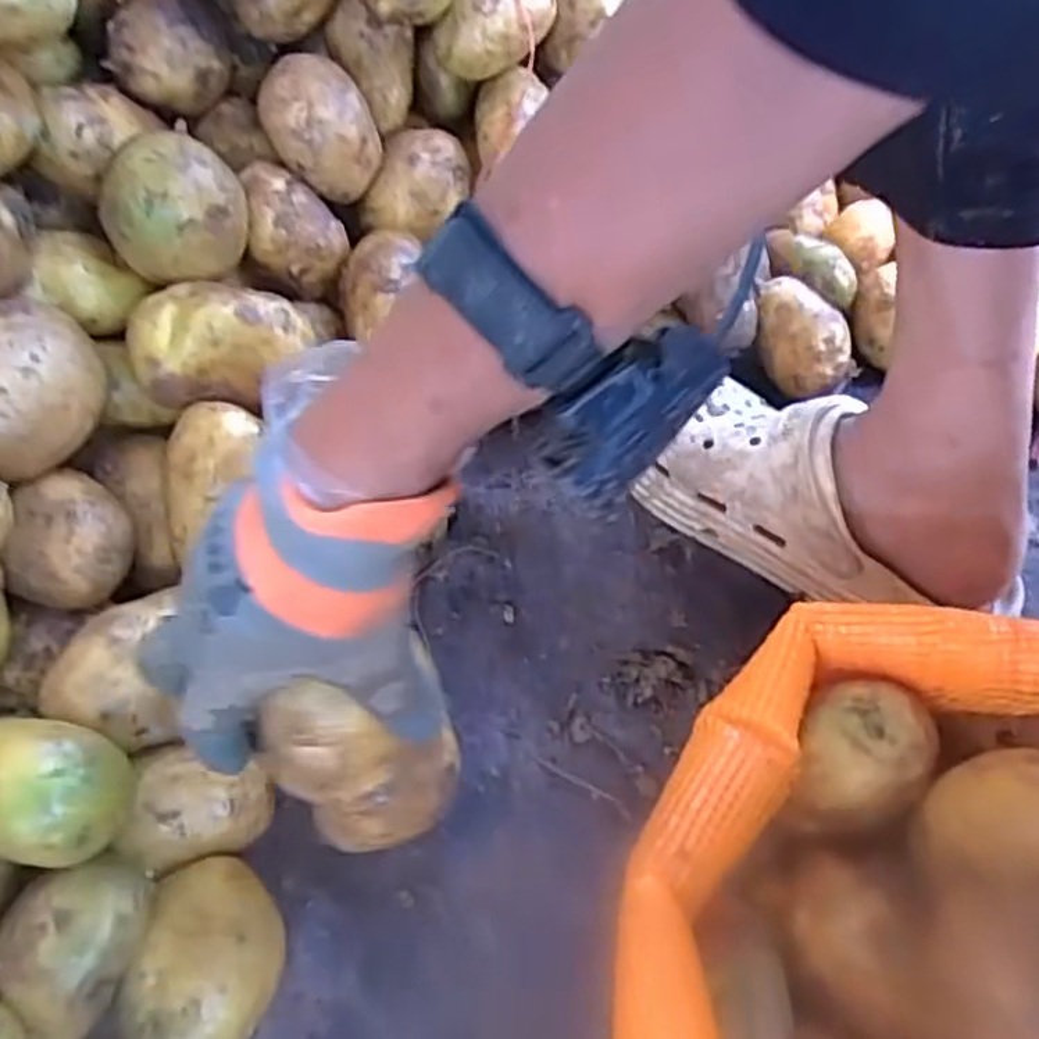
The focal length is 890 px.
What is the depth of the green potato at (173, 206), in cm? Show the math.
Endpoints: (165, 129), (165, 284)
True span: about 8.2 cm
Apparent span = 284 - 129 = 155 px
Depth = focal length * true span / apparent span = 890 * 8.2 / 155 = 47.1 cm
